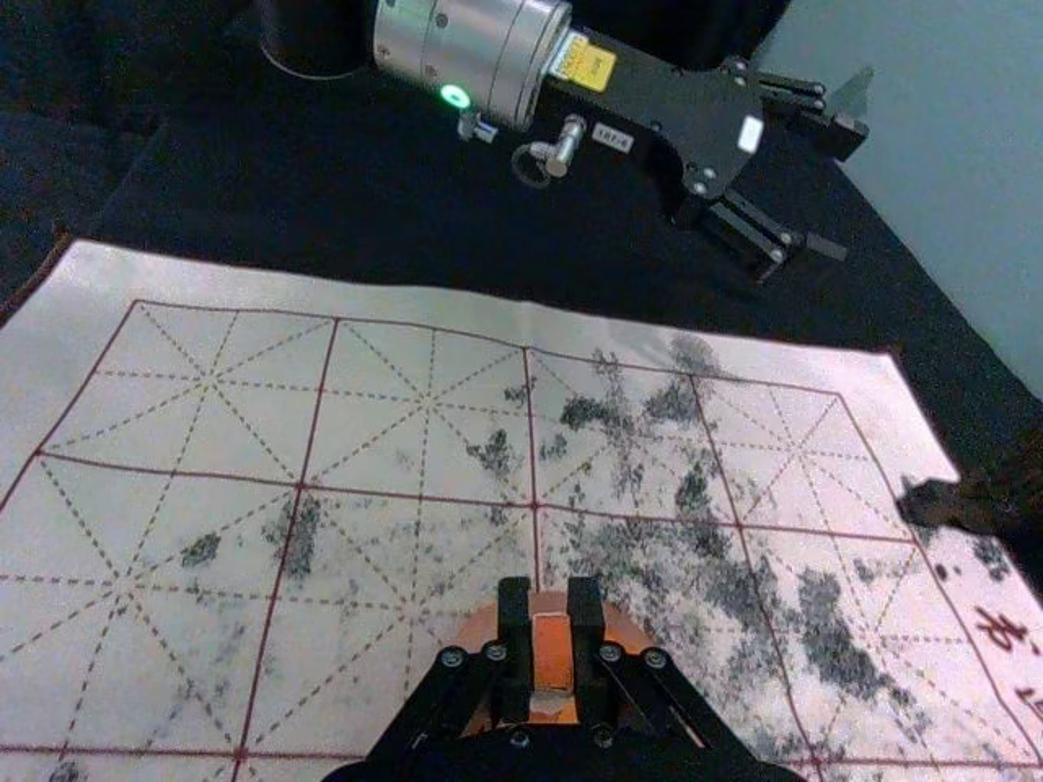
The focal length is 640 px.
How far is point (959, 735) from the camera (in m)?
0.25
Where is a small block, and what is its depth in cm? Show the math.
Location: (553, 650)
Edges: (552, 611), (552, 689)
Size in the image = 689 - 611 = 78 px
Actual size ~ 1.7 cm
Distance = focal length * actual size / size in the image = 640 * 1.7 / 78 = 13.9 cm
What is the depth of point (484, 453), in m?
0.29
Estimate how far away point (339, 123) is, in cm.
47.2
